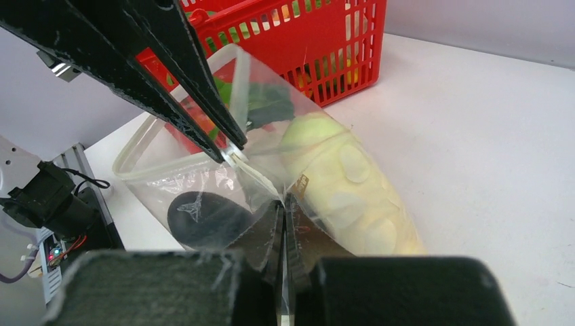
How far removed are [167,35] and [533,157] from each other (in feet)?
1.500

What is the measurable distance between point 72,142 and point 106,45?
76.8cm

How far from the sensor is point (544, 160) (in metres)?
0.374

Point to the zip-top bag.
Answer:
[176,173]

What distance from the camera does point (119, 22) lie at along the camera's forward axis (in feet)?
0.355

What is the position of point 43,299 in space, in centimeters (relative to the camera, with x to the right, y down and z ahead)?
(-37.2, 20.3, 44.0)

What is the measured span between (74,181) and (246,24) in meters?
0.504

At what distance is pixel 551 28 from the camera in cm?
46.5

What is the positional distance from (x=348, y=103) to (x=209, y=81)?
43.5cm

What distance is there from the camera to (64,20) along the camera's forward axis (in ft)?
0.306

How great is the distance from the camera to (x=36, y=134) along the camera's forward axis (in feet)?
2.186

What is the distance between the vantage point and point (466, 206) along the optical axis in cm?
36.1

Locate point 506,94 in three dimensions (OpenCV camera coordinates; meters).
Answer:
(0.347, -0.114, 0.462)

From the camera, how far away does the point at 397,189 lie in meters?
0.402

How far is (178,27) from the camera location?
0.374ft

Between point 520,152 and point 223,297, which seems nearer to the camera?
point 223,297

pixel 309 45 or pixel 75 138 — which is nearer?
pixel 309 45

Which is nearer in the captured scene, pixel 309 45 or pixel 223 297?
pixel 223 297
